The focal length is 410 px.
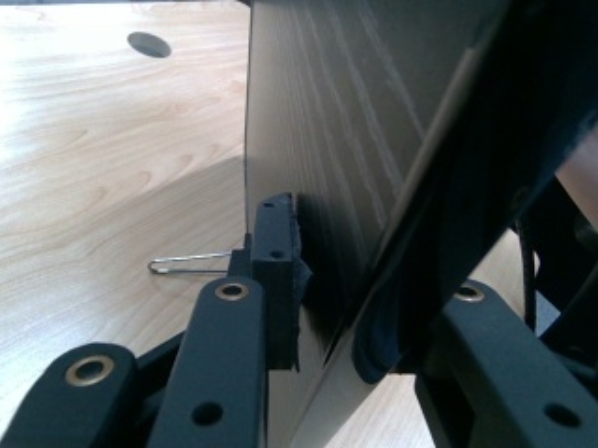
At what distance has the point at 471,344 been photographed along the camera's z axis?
6.3 cm

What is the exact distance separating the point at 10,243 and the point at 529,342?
0.29 metres

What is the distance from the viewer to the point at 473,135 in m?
0.04

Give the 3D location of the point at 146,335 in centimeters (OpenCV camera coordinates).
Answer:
(-9.8, 7.2, 25.6)

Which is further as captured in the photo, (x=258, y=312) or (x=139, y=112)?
(x=139, y=112)

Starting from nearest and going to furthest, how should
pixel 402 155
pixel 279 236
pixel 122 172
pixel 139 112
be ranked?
pixel 402 155 → pixel 279 236 → pixel 122 172 → pixel 139 112

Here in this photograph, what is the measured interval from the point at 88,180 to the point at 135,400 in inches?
11.54

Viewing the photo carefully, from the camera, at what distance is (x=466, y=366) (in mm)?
62

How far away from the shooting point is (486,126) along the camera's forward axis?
0.04 m

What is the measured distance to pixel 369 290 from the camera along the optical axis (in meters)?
0.06

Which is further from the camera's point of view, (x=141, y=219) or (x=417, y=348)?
(x=141, y=219)

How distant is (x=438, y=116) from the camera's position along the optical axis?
0.04 m

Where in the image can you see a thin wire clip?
(187, 262)

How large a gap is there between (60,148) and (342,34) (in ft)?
1.02

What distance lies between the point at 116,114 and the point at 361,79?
1.178 ft

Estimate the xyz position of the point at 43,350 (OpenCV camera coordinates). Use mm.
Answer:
(-146, 72, 225)

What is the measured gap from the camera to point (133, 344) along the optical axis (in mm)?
249

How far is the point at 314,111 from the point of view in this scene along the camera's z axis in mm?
97
